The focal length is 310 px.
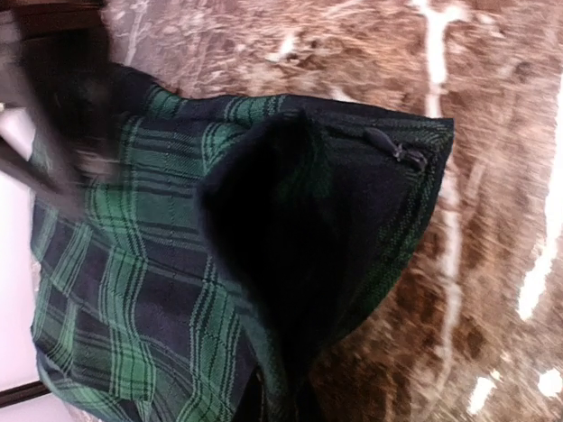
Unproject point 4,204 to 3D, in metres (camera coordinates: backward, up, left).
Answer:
(-0.416, 0.014, 0.518)

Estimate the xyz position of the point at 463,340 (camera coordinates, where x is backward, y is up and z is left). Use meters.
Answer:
(-0.098, -0.049, -0.070)

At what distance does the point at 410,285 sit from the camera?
4.34 inches

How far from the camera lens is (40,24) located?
0.073 m

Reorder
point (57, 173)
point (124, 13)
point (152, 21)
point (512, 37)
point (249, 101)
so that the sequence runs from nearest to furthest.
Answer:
1. point (512, 37)
2. point (57, 173)
3. point (249, 101)
4. point (152, 21)
5. point (124, 13)

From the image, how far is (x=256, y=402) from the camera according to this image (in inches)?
2.69

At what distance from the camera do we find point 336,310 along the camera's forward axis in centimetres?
11.3

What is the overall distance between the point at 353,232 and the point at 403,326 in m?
0.045

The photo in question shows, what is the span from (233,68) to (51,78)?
95 mm

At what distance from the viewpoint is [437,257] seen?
10.5cm

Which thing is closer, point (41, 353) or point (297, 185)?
point (297, 185)

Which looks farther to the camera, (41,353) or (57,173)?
(41,353)

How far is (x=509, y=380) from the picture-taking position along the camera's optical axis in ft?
0.282

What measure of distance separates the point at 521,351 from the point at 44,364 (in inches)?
13.54

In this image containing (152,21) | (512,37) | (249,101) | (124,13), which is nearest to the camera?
(512,37)

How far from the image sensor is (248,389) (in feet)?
0.242

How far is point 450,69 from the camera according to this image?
9.7 cm

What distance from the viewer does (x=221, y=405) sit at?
0.417ft

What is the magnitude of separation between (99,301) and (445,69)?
0.231 meters

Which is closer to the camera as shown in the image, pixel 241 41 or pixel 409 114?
pixel 409 114

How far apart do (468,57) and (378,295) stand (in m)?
0.098

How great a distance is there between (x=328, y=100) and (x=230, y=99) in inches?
2.11

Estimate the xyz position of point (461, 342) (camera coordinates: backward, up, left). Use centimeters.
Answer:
(-9.8, -5.0, -7.0)
